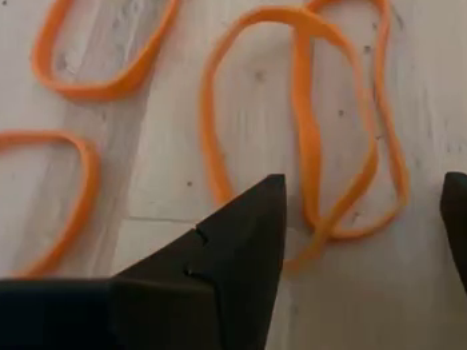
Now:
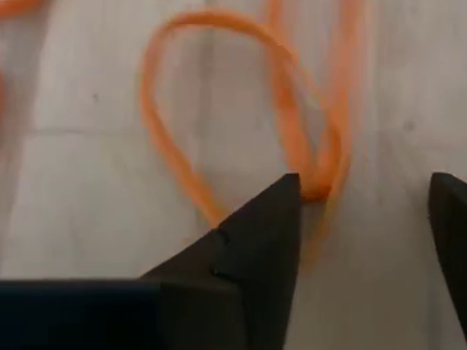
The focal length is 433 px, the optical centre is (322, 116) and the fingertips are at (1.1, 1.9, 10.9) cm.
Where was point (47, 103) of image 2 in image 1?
[142, 189]
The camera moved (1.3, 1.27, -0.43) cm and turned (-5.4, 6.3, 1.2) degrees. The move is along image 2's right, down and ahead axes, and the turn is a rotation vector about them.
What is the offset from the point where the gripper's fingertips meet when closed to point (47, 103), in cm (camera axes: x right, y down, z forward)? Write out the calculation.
Match in image 1: (142, 189)
Lens distortion: small
With the camera's turn undone = (142, 189) rotated by (5.4, -6.3, -1.2) degrees = (87, 155)
Parallax in y = 155 - 103 = 52 px
Pixels from centre = 155 - 116 = 39 px
Depth = (focal length * move down - pixels from centre * move ahead) / parallax = (433 * 1.27 - 39 * (-0.43)) / 52 = (549.91 - (-16.77)) / 52 = 566.68 / 52 = 10.9 cm
Right of the camera = (x - centre x) * depth / focal length = (47 - 322) * 10.9 / 433 = -6.9 cm
Down from the camera = (y - centre y) * depth / focal length = (103 - 116) * 10.9 / 433 = -0.3 cm
From the fingertips = (right, down, depth) - fingertips = (-6.9, -0.3, 10.9) - (1.1, 1.9, 10.9) = (-8.0, -2.2, 0.0) cm
Between the fingers? no
